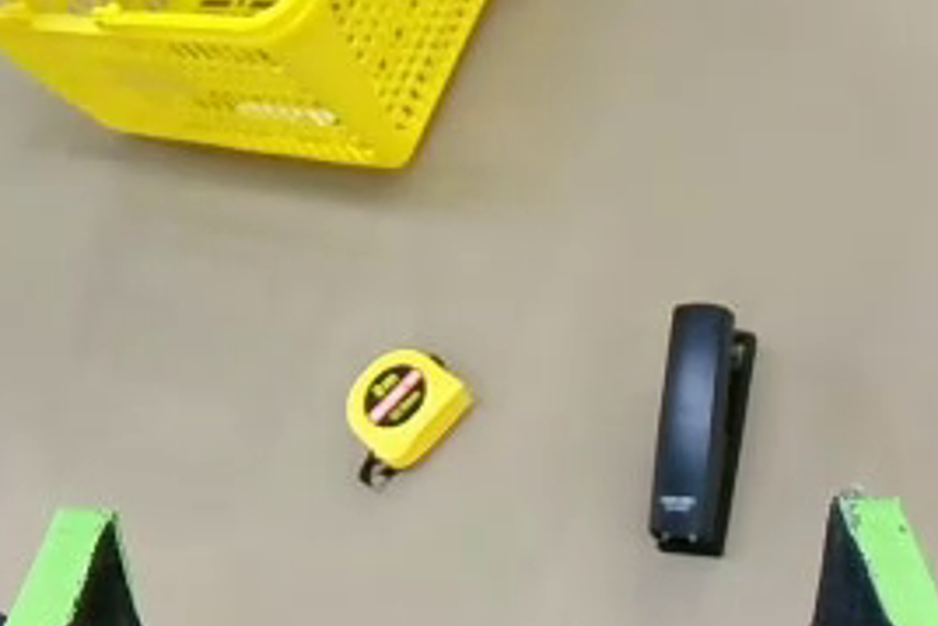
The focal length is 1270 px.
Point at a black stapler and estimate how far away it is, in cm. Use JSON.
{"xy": [712, 358], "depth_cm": 58.6}
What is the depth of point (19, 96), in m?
1.026
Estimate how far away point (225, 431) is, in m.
0.740
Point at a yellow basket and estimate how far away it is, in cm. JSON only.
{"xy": [306, 26], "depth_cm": 64.8}
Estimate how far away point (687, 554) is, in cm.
58.5
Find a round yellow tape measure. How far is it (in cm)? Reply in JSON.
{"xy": [407, 400], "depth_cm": 67.6}
